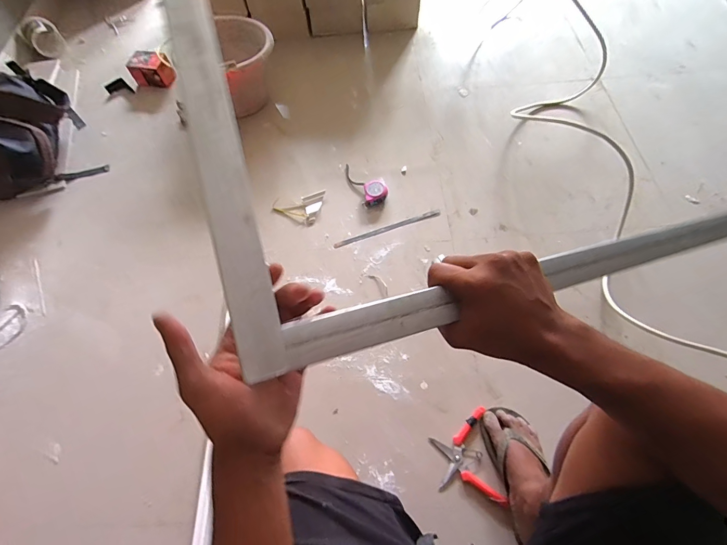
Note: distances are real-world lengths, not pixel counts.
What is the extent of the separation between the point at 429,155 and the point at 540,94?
1.728ft

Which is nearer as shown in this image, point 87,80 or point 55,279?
point 55,279

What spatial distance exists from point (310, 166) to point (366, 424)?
76.6 centimetres

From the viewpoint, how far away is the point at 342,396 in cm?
81.1

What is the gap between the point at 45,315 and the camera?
96.5cm

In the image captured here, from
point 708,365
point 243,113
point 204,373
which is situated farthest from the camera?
point 243,113

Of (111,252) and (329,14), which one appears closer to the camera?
(111,252)

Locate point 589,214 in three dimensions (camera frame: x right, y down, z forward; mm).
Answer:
(624, -160, 1007)

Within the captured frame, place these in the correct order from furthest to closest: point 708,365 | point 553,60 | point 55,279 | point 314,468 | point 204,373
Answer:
point 553,60, point 55,279, point 708,365, point 314,468, point 204,373

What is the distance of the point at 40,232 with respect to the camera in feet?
3.588

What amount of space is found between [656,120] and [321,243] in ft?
3.709

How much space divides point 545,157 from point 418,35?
0.771 m

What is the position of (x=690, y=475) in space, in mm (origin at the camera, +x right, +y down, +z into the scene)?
(260, 162, 289)

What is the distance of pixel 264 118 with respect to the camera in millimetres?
1286

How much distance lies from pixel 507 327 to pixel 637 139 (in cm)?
122.9

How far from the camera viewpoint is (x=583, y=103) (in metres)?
1.261

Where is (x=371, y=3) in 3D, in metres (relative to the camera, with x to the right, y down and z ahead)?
(0.033, -1.071, 1.454)

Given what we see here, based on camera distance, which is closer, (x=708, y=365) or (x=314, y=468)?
(x=314, y=468)

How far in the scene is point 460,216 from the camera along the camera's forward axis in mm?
1022

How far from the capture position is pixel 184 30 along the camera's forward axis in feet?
0.954

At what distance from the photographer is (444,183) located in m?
1.081

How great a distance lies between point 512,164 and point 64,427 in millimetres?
1335

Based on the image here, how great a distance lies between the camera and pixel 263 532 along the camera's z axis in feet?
0.917
